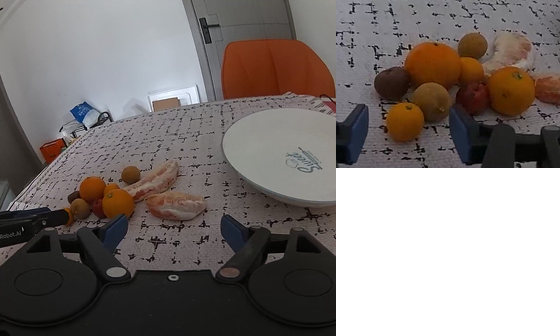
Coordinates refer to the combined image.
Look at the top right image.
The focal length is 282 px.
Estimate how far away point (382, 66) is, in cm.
23.2
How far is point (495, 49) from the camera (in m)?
0.273
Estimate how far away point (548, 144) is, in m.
0.080
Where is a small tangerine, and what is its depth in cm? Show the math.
Location: (405, 121)
Edge pixels: (402, 102), (407, 141)
Span in pixels = sqrt((407 - 402)**2 + (141 - 102)**2) = 39 px
Real span ~ 2.5 cm
Depth = focal length * real span / span in pixels = 282 * 2.5 / 39 = 18.1 cm
